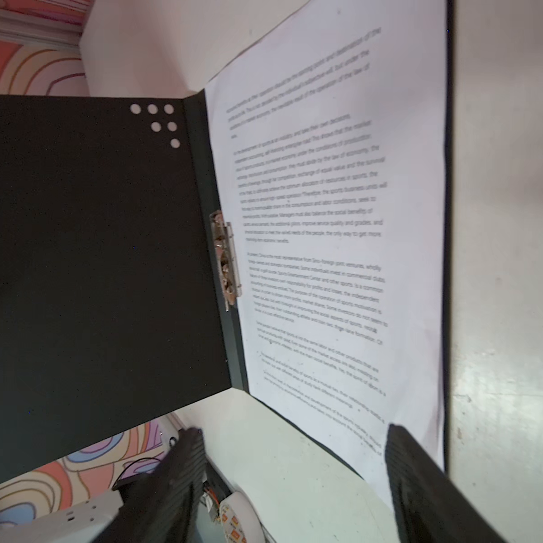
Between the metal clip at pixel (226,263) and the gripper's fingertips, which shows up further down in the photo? the gripper's fingertips
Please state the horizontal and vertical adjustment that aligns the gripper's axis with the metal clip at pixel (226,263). left 6.5 cm and down 4.9 cm
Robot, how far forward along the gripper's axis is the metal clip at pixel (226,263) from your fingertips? around 22.7 cm
